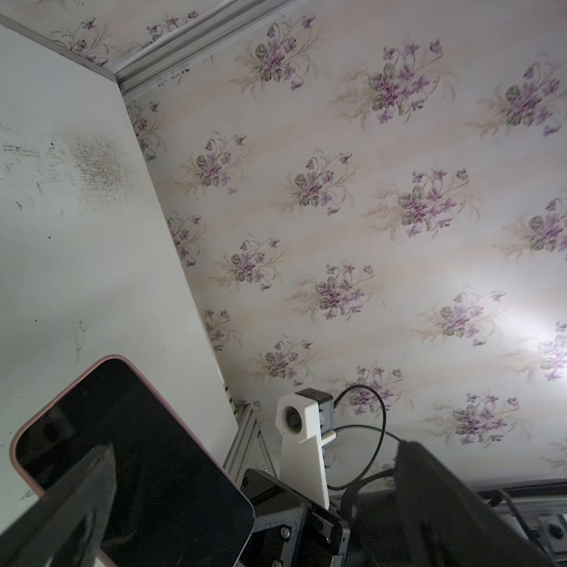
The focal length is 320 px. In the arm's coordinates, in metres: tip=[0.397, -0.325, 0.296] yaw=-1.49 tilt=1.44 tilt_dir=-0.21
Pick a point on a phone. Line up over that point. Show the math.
Phone: at (181, 518)
Spot straight below the gripper: left of the image
Gap right in the image ~ 0.103 m
Gap up in the image ~ 0.013 m
Image right, in the arm's axes = (cos(yaw), sin(yaw)) = (cos(-1.49), sin(-1.49)) = (0.081, -0.997)
Image up, in the arm's axes = (-sin(yaw), cos(yaw)) = (0.997, 0.081)
Move = gap right * image right + gap up * image up = 0.103 * (0.081, -0.997) + 0.013 * (0.997, 0.081) = (0.021, -0.102) m
New position = tip + move = (0.397, -0.325) + (0.021, -0.102) = (0.418, -0.427) m
Length of the move = sqrt(0.021**2 + (-0.102)**2) = 0.104 m
Lined up to begin with (within 0.02 m)? 0.104 >= 0.02, so no
